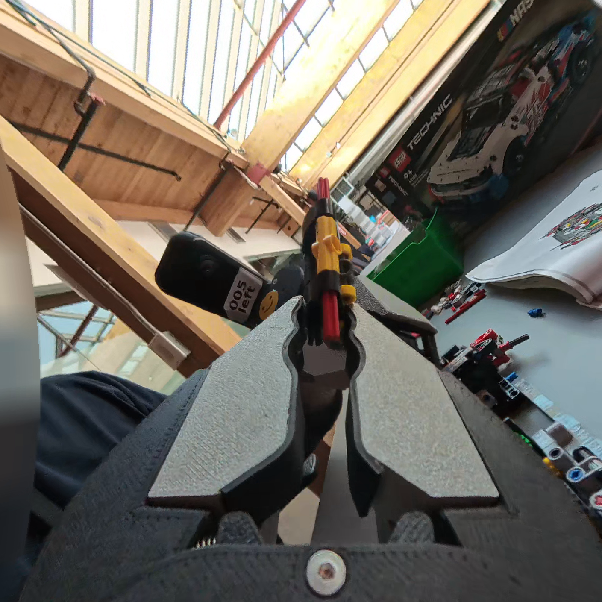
Which one's further back, the spot at [53, 135] or the spot at [418, 389]?

Of the spot at [53, 135] and the spot at [418, 389], the one with the larger depth is the spot at [53, 135].

Which is closer to the camera if you compare the spot at [454, 174] and the spot at [94, 88]?

Of the spot at [454, 174] and the spot at [94, 88], the lower depth value goes to the spot at [454, 174].

Is it more than 2000 mm from the camera to the spot at [80, 111]? Yes or no?

yes

Distance of the spot at [314, 400] from the lens? (Unit: millimeters)

Measured from the camera, the spot at [314, 400] is 359 mm away.

